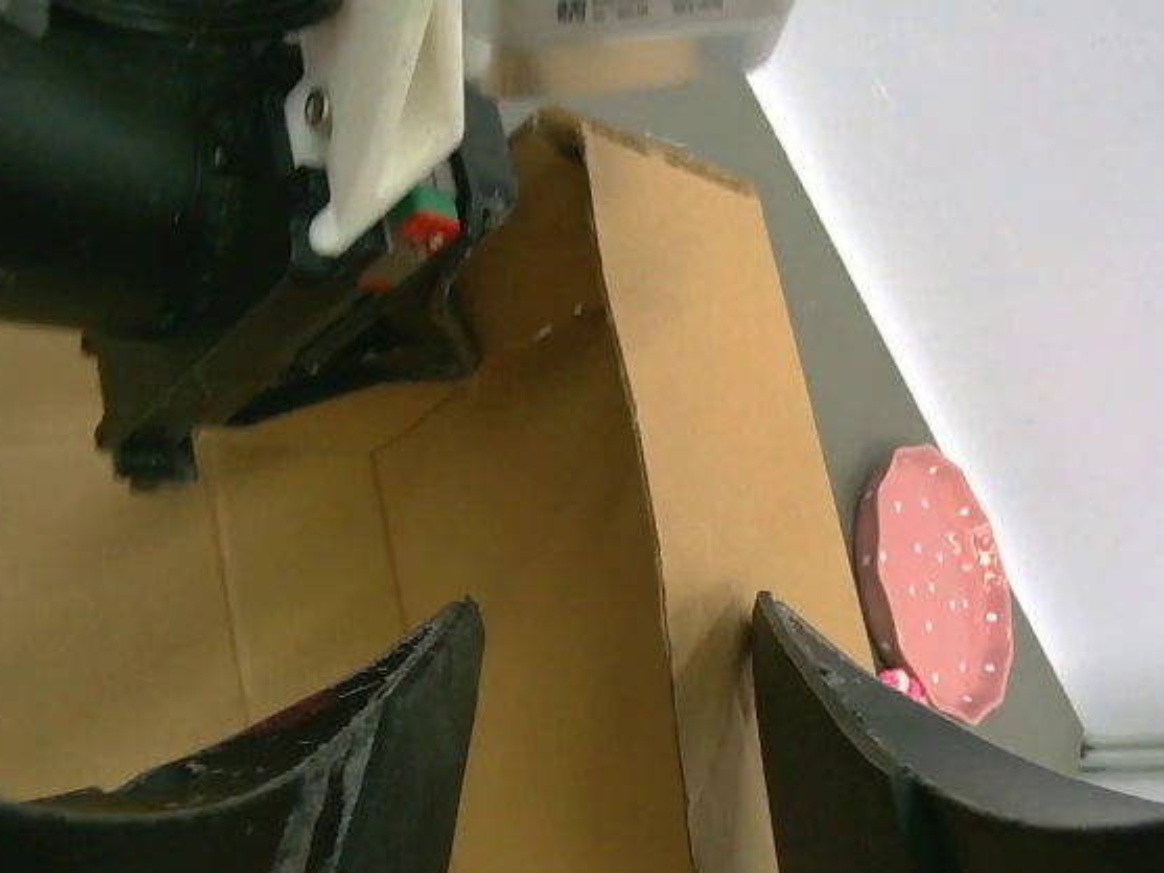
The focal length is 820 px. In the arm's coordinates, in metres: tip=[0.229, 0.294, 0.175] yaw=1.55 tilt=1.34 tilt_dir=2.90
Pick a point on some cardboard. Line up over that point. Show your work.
Cardboard: pixel (124, 648)
Spot straight below the gripper: (616, 619)
Error right in the picture: about -0.044 m
Error up in the picture: about 0.013 m, ignoring height (the point only appears below the landing spot because of the viewpoint)
Picture right, in the arm's axes = (cos(yaw), sin(yaw)) = (cos(1.55), sin(1.55)) = (0.021, 1.000)
Picture up, in the arm's axes = (-sin(yaw), cos(yaw)) = (-1.000, 0.021)
Move = error right * picture right + error up * picture up = -0.044 * (0.021, 1.000) + 0.013 * (-1.000, 0.021) = (-0.014, -0.044) m
Target = tip + move = (0.229, 0.294) + (-0.014, -0.044) = (0.215, 0.250) m
Distance to move = sqrt((-0.014)^2 + (-0.044)^2) = 0.046 m
Lined up before the move (within 0.02 m)? 0.046 >= 0.02, so no
